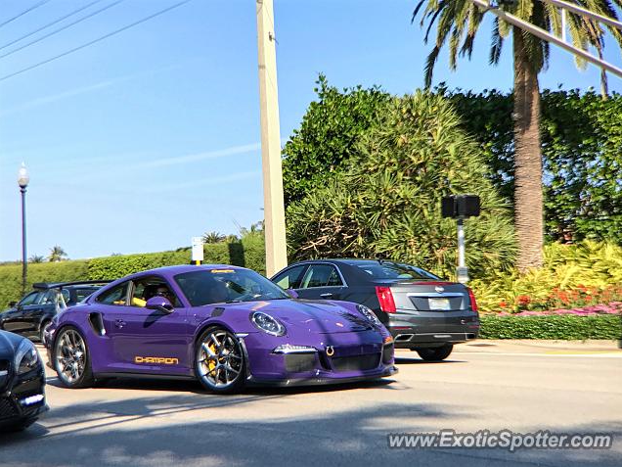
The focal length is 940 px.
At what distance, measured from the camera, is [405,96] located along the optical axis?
26734 mm

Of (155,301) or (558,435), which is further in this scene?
(155,301)

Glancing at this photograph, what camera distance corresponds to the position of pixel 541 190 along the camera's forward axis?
80.1ft

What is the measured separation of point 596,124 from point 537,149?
3249mm

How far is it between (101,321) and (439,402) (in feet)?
13.9

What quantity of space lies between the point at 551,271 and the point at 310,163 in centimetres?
869

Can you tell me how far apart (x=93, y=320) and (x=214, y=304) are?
184 centimetres

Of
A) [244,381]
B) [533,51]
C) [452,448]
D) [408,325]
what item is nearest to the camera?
[452,448]

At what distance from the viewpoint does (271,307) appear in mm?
9523

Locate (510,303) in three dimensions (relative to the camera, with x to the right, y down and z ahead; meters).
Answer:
(4.57, 1.59, 21.45)

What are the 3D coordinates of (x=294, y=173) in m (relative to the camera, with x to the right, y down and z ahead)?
(-0.51, -1.88, 29.66)

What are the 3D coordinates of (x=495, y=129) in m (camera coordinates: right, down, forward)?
(5.53, -3.11, 28.19)

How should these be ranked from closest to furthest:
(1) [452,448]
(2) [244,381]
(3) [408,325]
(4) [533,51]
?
(1) [452,448]
(2) [244,381]
(3) [408,325]
(4) [533,51]

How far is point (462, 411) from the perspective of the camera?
787 cm

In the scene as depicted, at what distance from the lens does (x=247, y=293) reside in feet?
34.0

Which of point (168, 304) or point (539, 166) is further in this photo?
point (539, 166)

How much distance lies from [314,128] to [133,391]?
1981cm

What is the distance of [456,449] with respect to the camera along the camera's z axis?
625cm

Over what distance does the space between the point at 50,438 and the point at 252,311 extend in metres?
2.57

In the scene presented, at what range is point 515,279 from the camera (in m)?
24.0

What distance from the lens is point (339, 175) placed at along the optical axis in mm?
26906

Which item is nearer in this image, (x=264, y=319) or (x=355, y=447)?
(x=355, y=447)

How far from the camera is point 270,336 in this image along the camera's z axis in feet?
29.7
